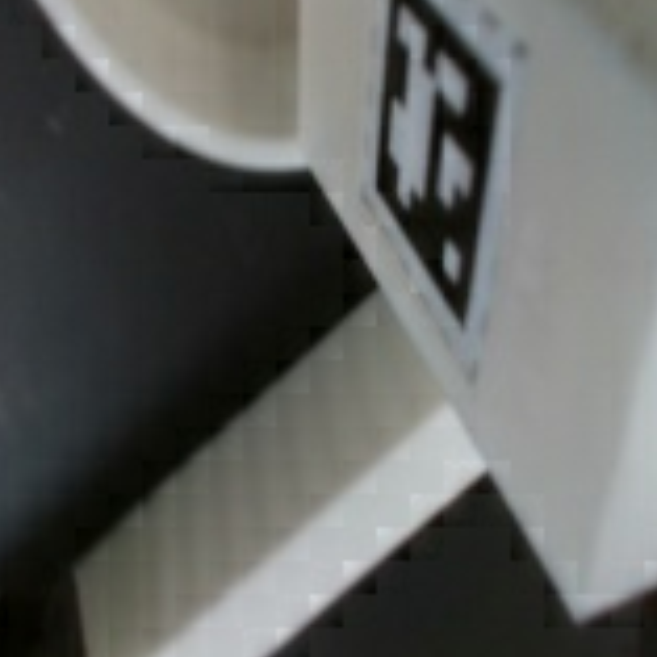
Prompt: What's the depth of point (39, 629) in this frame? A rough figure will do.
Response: Approximately 8 centimeters.

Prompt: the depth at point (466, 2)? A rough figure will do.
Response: Approximately 8 centimeters.

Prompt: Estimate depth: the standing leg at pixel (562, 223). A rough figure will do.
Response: Approximately 7 centimeters.

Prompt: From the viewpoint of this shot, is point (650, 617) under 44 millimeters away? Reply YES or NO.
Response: NO.

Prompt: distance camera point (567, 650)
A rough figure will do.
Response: Approximately 28 centimeters.

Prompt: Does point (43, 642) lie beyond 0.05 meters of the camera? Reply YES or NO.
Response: YES.

